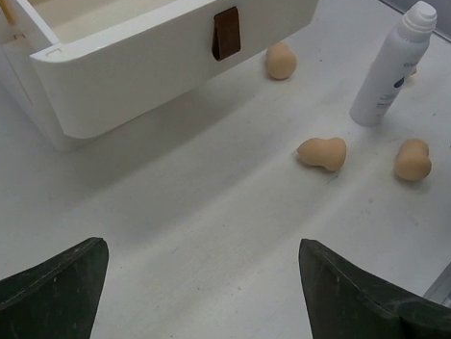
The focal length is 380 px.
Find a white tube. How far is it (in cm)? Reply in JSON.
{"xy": [407, 42], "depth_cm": 38.8}
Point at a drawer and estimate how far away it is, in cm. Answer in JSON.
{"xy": [120, 39], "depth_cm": 23.2}
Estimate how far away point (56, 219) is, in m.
0.413
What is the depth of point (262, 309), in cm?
37.8
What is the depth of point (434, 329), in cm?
6.0
